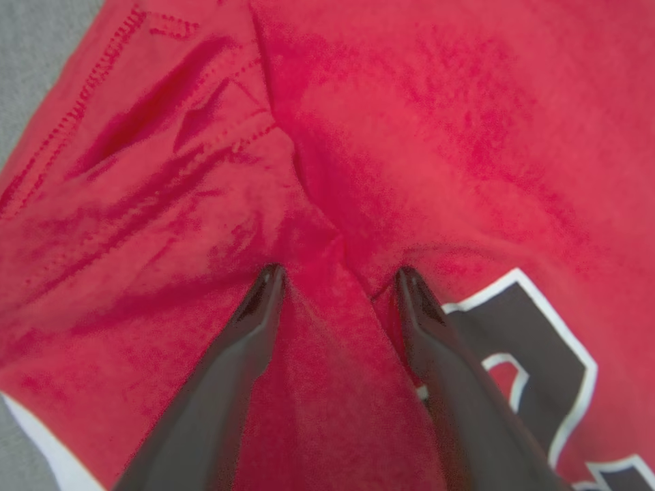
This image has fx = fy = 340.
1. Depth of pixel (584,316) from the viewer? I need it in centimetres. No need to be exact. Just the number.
9
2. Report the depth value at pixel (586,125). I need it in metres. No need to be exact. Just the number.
0.10
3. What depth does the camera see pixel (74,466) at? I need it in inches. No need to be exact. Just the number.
4
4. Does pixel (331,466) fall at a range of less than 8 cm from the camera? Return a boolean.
False
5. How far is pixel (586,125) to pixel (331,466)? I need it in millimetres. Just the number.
126
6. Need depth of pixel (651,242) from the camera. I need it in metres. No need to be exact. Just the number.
0.10
